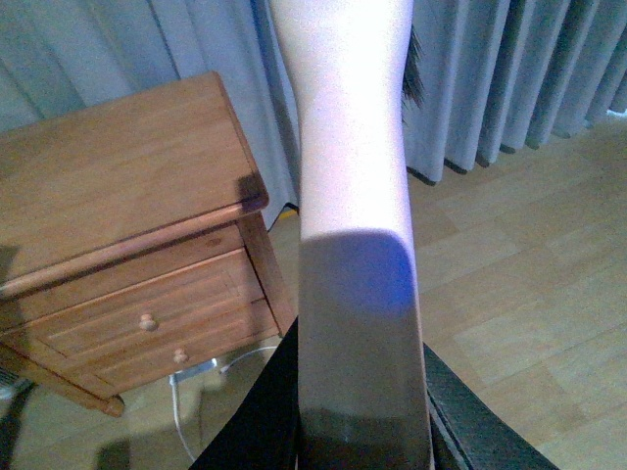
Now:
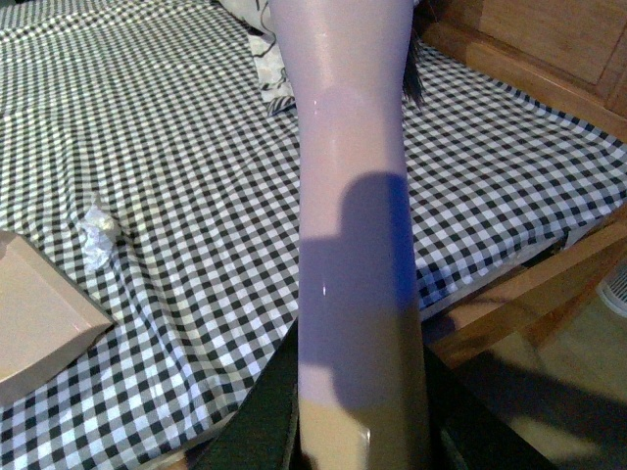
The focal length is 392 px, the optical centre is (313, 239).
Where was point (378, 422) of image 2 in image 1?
moved
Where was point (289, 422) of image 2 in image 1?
on the gripper
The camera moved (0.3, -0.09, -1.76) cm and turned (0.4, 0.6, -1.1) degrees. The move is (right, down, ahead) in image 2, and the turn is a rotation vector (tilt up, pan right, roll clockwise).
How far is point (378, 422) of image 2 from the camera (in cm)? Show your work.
Same point in image 1: it moved, so can't triangulate
Estimated depth ≈ 6.5 cm
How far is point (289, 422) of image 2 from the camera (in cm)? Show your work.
Same point in image 1: it moves with the camera, so can't triangulate
Estimated depth ≈ 6.5 cm
